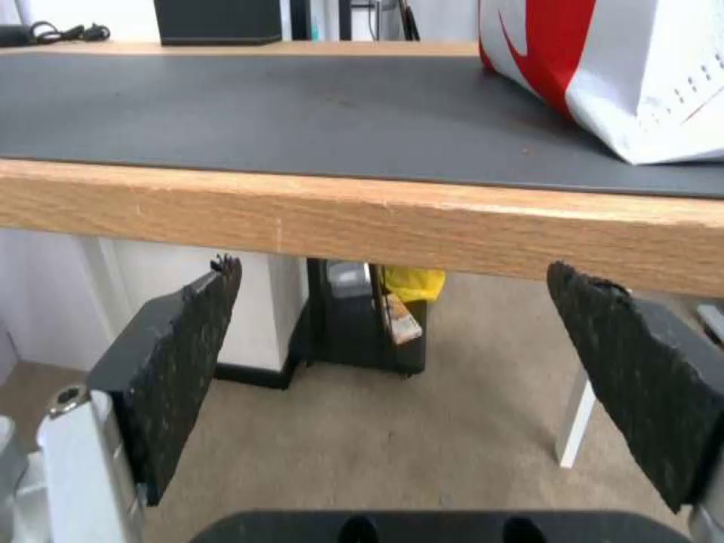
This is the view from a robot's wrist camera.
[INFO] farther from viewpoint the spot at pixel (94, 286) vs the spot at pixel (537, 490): spot at pixel (94, 286)
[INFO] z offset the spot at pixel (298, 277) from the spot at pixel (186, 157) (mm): 1059
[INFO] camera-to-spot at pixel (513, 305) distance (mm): 1493
